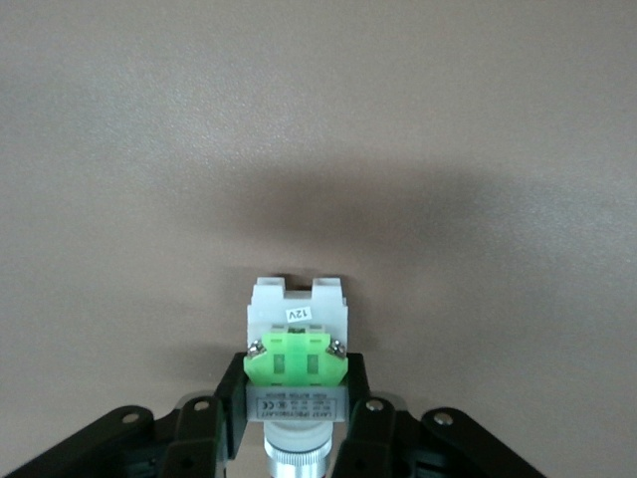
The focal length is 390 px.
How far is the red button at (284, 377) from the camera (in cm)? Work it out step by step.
True span ≈ 3.3 cm
Edge pixels: (249, 377), (341, 377)
Span in pixels = 341 - 249 = 92 px
Distance = focal length · true span / span in pixels = 390 · 3.3 / 92 = 14.0 cm
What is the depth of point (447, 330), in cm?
16.5
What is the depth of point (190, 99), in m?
0.148
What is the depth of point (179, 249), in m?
0.159
